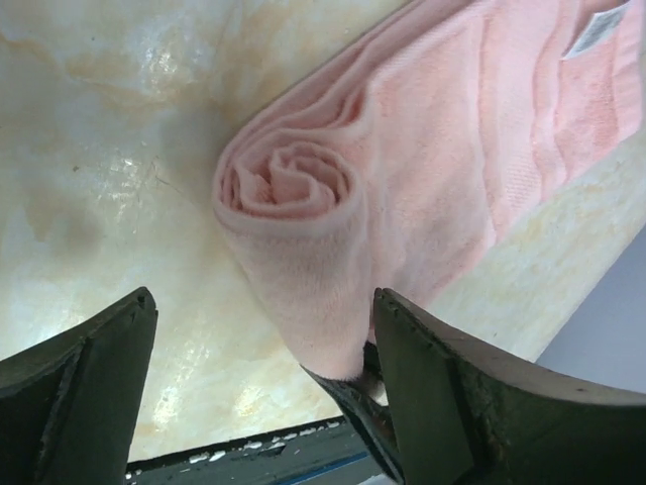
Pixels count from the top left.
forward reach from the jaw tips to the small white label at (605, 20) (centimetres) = 17
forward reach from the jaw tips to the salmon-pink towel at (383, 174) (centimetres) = 8
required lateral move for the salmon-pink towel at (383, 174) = right
